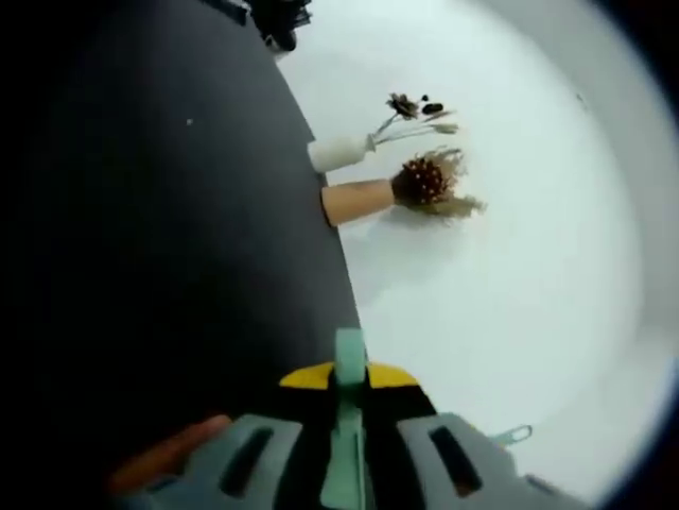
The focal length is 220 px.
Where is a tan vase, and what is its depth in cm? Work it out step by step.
Position in the image: (352, 201)
Edges: (354, 183), (362, 216)
Size in pixels = sqrt((362 - 354)^2 + (216 - 183)^2) = 34 px
True size ≈ 6.9 cm
Distance from the camera = focal length * true size / size in pixels = 220 * 6.9 / 34 = 44.6 cm
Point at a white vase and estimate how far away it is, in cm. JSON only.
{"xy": [335, 153], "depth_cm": 41.9}
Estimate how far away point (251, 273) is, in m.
0.135
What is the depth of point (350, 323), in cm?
41.7
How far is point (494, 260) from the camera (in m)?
0.517
